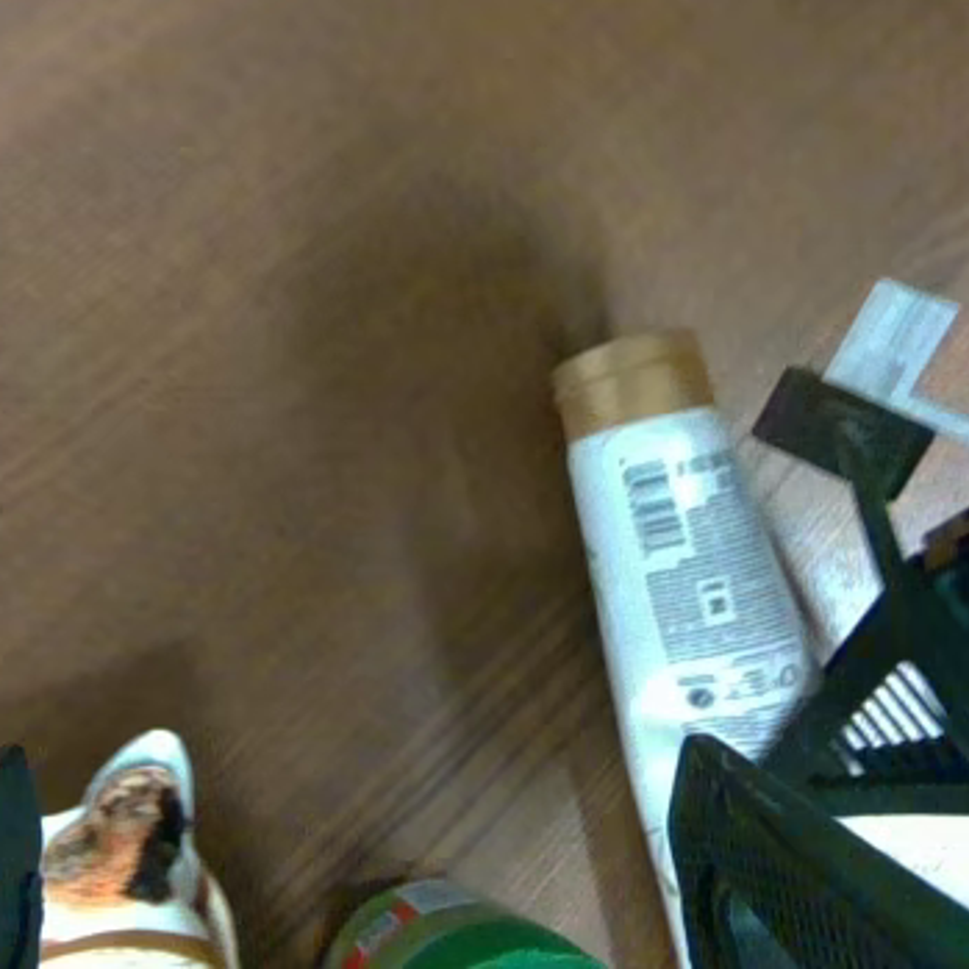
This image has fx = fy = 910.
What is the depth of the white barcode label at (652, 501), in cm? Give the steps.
True span ≈ 2.6 cm
Edge pixels: (642, 463), (665, 549)
Span in the image = √((665 - 642)² + (549 - 463)²) = 89 px
Depth = focal length · true span / span in the image = 910 · 2.6 / 89 = 26.6 cm
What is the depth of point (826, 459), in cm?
24.5
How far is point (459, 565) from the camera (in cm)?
29.5
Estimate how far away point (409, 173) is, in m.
0.330
